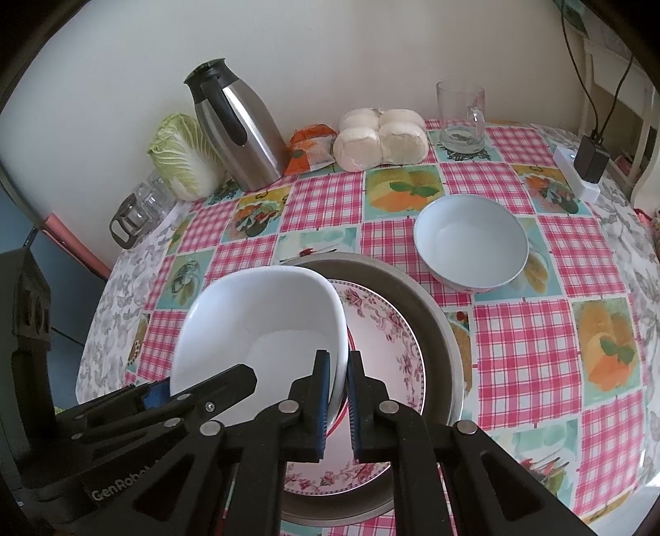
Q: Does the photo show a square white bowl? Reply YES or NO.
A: YES
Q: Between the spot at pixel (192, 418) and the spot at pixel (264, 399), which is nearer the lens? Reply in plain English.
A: The spot at pixel (192, 418), it seems.
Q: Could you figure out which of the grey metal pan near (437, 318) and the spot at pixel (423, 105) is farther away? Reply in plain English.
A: Probably the spot at pixel (423, 105).
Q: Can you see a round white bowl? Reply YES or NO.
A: YES
